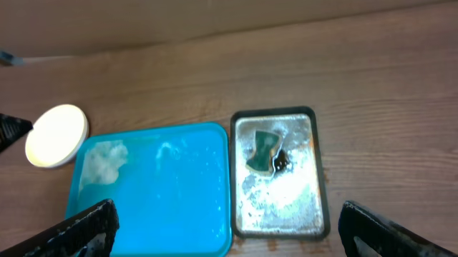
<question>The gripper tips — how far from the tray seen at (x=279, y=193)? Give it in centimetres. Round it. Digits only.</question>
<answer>42</answer>
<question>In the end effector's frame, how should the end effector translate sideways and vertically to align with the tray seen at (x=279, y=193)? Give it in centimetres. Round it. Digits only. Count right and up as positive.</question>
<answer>11, -25</answer>
